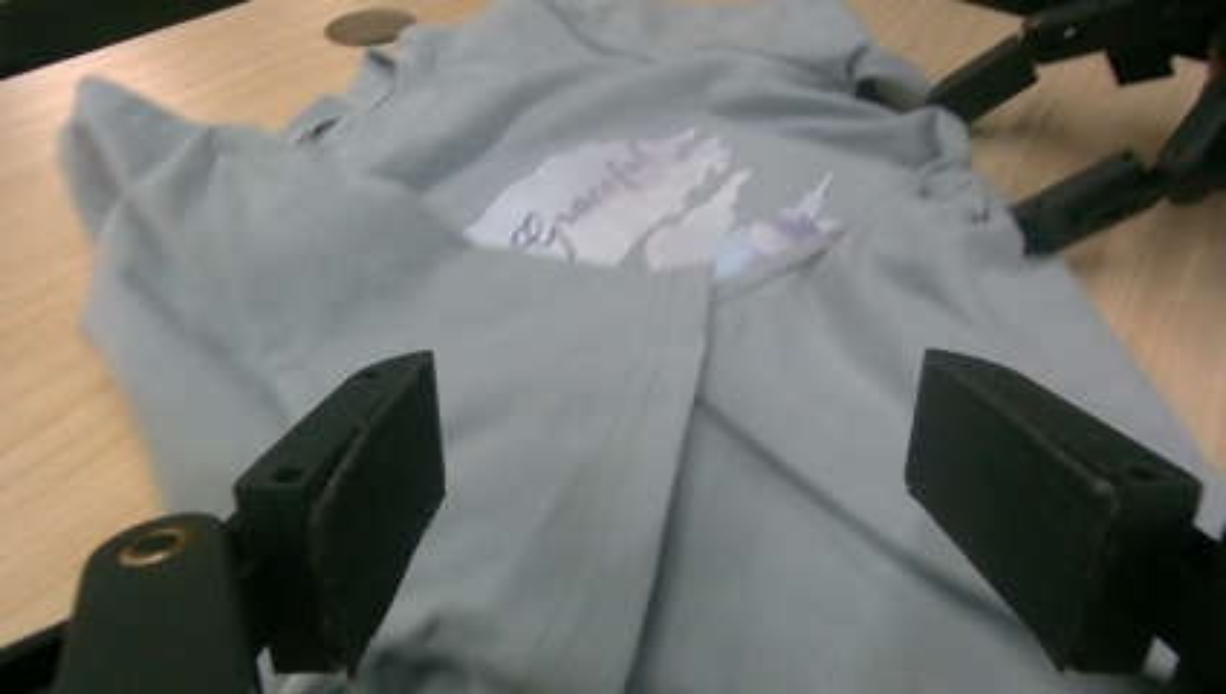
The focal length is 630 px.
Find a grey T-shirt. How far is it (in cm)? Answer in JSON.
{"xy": [631, 200], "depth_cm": 24.3}
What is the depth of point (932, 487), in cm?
8.6
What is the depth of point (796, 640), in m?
0.139
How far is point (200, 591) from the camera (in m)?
0.051
